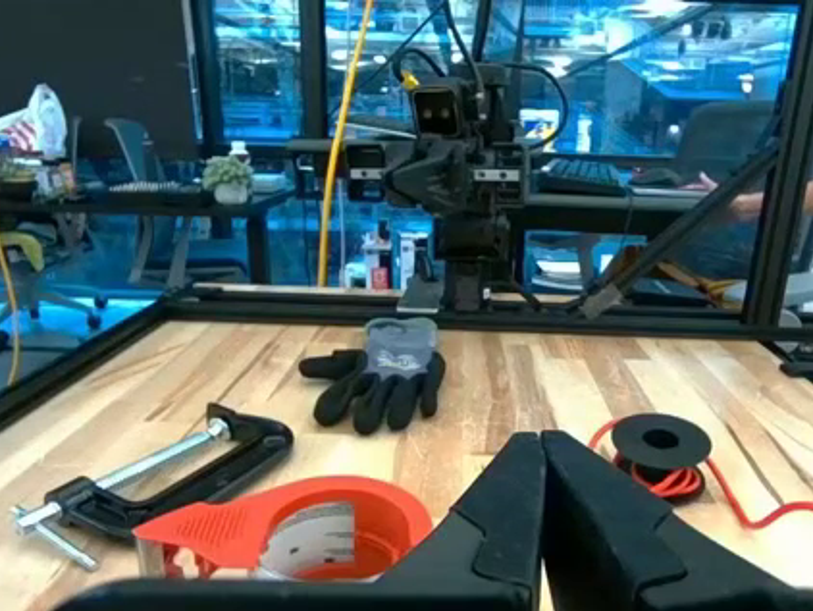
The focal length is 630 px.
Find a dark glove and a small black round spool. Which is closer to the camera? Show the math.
Dark glove: pixel (388, 374), depth ≈ 57.7 cm
Small black round spool: pixel (661, 442), depth ≈ 44.7 cm
Comparison: 44.7 < 57.7
Closer to the camera: small black round spool
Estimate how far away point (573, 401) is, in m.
0.578
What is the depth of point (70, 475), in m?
0.433
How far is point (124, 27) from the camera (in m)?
3.097
